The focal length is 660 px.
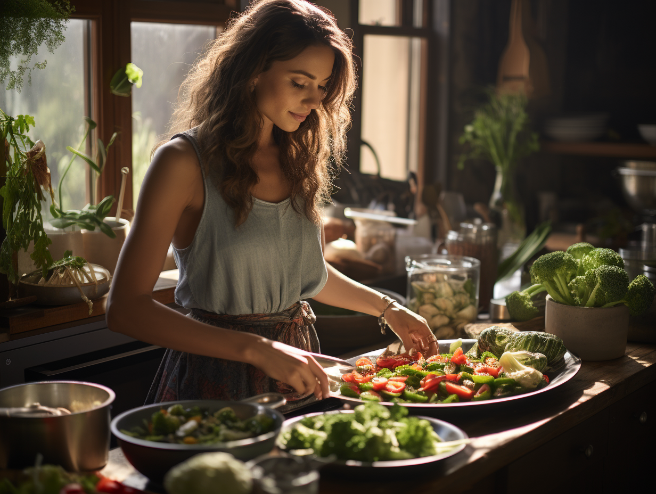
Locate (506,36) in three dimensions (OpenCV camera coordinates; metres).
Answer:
(1.09, -1.29, 4.08)

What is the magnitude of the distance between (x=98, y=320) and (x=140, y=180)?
76 centimetres

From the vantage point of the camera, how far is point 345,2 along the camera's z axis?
3232 millimetres

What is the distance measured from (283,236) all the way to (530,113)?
3082 millimetres

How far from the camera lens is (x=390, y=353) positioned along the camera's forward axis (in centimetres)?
162

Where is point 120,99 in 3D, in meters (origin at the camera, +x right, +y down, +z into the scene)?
(-0.76, -0.54, 2.44)

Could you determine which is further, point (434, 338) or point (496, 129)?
point (496, 129)

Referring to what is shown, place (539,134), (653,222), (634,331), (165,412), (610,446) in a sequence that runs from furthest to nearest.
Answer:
(539,134)
(653,222)
(634,331)
(610,446)
(165,412)

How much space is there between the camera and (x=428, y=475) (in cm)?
104

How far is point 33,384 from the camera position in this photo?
3.66 ft

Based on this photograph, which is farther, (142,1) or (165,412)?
(142,1)

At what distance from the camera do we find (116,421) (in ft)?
3.33

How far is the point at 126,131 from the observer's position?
248cm

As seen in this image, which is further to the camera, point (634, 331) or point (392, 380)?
point (634, 331)

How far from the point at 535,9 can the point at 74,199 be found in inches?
119

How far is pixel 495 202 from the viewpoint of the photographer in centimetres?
352

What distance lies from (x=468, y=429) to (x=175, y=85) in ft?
6.48

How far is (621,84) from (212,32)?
8.40 feet

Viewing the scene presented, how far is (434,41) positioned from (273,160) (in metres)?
2.69

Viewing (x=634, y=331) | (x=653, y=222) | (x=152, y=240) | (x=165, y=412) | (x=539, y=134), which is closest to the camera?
(x=165, y=412)

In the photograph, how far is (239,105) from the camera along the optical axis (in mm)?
1454

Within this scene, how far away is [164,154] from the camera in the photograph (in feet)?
4.41

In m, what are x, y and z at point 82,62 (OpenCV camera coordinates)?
(-0.87, -0.66, 2.36)
